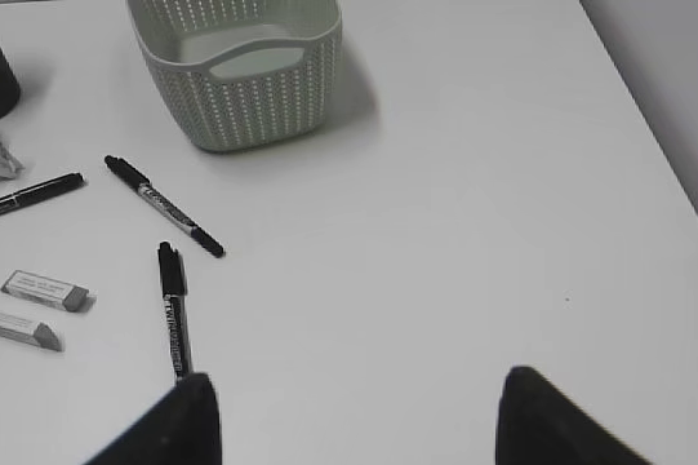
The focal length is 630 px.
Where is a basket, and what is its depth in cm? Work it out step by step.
Pixel: (244, 70)
Opposite edges: (152, 75), (334, 75)
Span in the image = 334 − 152 = 182 px
Physical span ≈ 13.2 cm
Distance = focal length × physical span ÷ span in the image = 630 × 13.2 ÷ 182 = 45.7 cm
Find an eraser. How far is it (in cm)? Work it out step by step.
Pixel: (29, 287)
Opposite edges: (6, 280), (83, 301)
Span in the image = √((83 − 6)² + (301 − 280)²) = 80 px
Physical span ≈ 5.6 cm
Distance = focal length × physical span ÷ span in the image = 630 × 5.6 ÷ 80 = 44.1 cm
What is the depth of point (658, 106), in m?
0.542
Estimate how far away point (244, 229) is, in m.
0.465
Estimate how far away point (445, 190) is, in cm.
48.5
